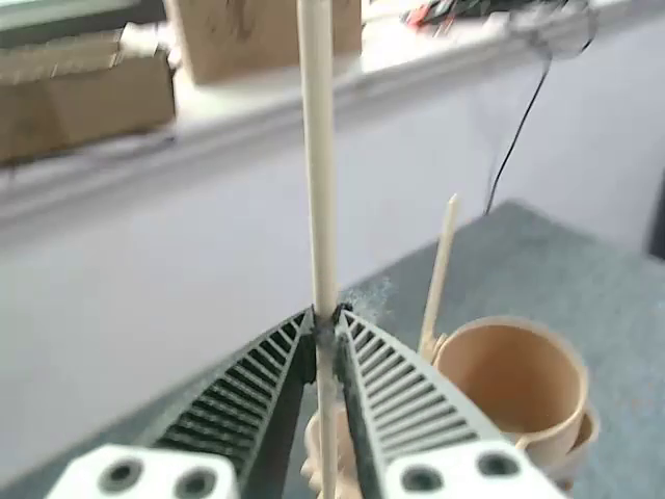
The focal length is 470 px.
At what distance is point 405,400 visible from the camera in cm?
9.3

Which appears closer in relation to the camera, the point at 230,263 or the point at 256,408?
the point at 256,408

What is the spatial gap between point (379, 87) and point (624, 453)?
15.82 inches

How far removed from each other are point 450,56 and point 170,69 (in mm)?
296

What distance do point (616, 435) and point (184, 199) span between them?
0.44 metres

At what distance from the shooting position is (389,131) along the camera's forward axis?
518mm

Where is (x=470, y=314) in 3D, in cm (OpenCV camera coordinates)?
(17.0, 8.2, 54.7)

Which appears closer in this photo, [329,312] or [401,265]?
[329,312]

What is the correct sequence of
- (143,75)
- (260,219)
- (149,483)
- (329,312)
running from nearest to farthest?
(149,483) < (329,312) < (143,75) < (260,219)

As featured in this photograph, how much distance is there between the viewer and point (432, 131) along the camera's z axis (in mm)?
552

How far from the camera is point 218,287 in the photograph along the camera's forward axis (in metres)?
0.50

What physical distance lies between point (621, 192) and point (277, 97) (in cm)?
73.0

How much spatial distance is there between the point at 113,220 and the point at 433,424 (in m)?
0.38

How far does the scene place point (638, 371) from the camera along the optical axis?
46.8cm

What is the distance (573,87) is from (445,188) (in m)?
0.23

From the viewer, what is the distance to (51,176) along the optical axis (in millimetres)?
354

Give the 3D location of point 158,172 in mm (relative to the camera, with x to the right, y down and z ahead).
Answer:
(-139, -60, 398)

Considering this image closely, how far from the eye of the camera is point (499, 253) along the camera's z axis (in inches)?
24.76

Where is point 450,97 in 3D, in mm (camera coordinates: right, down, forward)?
(144, -166, 537)

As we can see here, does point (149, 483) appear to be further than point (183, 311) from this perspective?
No

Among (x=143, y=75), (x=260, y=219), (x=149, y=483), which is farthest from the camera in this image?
(x=260, y=219)

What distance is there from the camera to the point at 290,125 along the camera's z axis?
17.38 inches

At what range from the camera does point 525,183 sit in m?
0.70
